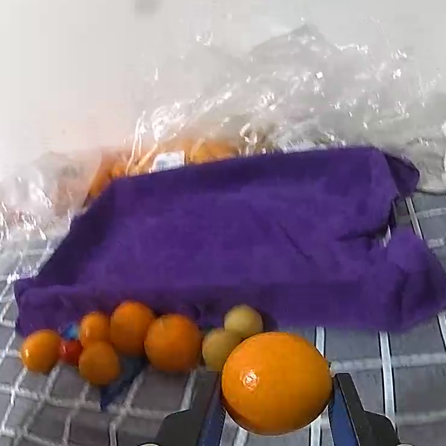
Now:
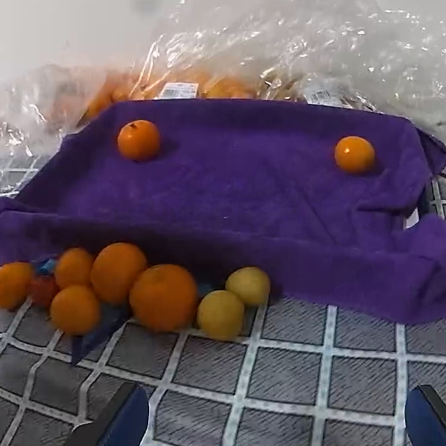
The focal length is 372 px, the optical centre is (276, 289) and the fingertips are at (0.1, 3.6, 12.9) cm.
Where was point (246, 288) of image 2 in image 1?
[240, 323]
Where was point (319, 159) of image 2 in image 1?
[298, 200]
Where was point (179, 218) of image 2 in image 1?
[182, 271]
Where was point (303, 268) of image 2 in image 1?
[293, 298]
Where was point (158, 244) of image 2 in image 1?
[166, 297]
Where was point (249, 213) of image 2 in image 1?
[241, 257]
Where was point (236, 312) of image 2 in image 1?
[235, 346]
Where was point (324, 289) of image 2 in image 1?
[313, 314]
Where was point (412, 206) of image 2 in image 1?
[384, 226]
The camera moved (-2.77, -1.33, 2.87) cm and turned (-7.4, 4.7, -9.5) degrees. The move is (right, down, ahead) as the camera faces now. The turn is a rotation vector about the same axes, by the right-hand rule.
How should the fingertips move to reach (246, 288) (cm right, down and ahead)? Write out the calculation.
Match in image 1: (240, 323)
Lens distortion: small
With the camera's turn undone = (240, 323) rotated by (7.4, -4.7, 9.5) degrees = (208, 266)
Parallax in x = 208 - 246 = -38 px
Pixels from centre = 208 - 276 = -68 px
Depth = (focal length * move right - pixels from centre * move ahead) / parallax = (372 * (-2.77) - (-68) * 2.87) / (-38) = (-1030.44 - (-195.16)) / (-38) = -835.28 / (-38) = 22.0 cm
Right of the camera = (x - centre x) * depth / focal length = (246 - 276) * 22.0 / 372 = -1.8 cm
Down from the camera = (y - centre y) * depth / focal length = (288 - 289) * 22.0 / 372 = -0.1 cm
Offset = (right, down, depth) - fingertips = (-1.8, -0.1, 22.0) - (0.1, 3.6, 12.9) = (-1.9, -3.7, 9.1) cm
Between the fingers? no
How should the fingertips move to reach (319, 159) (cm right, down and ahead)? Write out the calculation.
Match in image 1: (298, 200)
Lens distortion: small
With the camera's turn undone = (298, 200) rotated by (7.4, -4.7, 9.5) degrees = (287, 150)
Parallax in x = 287 - 319 = -32 px
Pixels from centre = 287 - 276 = 11 px
Depth = (focal length * move right - pixels from centre * move ahead) / parallax = (372 * (-2.77) - 11 * 2.87) / (-32) = (-1030.44 - 31.57) / (-32) = -1062.01 / (-32) = 33.2 cm
Right of the camera ≈ 4.0 cm
Down from the camera ≈ -12.1 cm
Offset = (right, down, depth) - fingertips = (4.0, -12.1, 33.2) - (0.1, 3.6, 12.9) = (3.9, -15.7, 20.3) cm
Between the fingers? no
